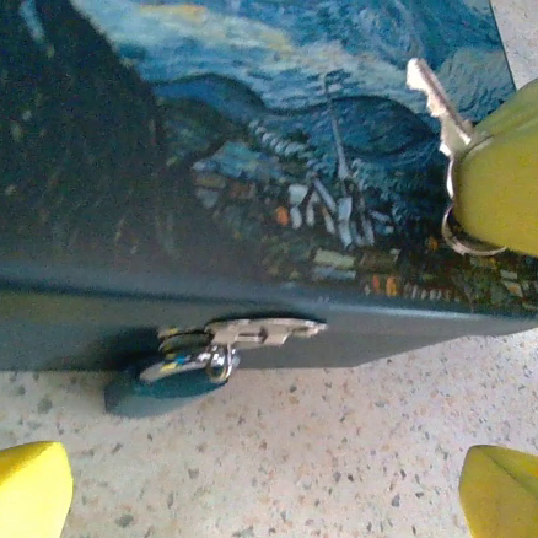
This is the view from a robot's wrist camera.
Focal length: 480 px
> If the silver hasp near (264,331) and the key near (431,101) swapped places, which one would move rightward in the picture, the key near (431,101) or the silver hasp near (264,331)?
the silver hasp
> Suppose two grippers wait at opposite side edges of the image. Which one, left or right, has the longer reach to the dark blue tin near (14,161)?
right
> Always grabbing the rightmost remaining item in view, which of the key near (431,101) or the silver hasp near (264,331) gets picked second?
the silver hasp
